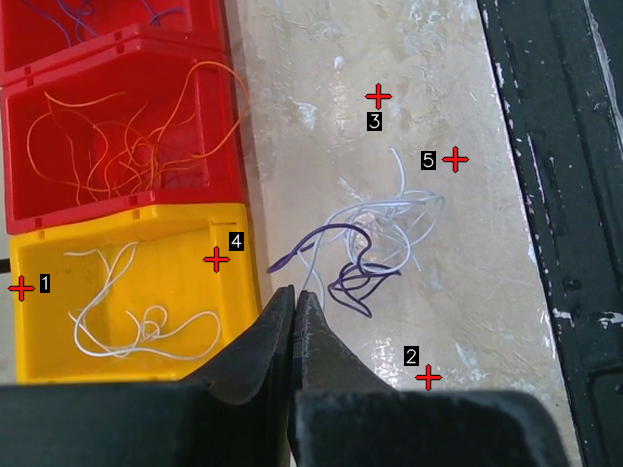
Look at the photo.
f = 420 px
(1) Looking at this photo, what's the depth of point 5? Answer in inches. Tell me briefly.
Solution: Maybe 11.8 inches.
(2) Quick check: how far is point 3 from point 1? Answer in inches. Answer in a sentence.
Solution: They're about 12.2 inches apart.
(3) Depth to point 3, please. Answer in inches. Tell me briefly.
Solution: 12.6 inches or so.
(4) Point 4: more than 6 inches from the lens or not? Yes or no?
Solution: Yes.
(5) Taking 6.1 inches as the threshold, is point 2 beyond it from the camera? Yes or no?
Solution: Yes.
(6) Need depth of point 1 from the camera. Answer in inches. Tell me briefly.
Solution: 12.7 inches, roughly.
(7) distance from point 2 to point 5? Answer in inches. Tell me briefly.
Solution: About 6.2 inches.
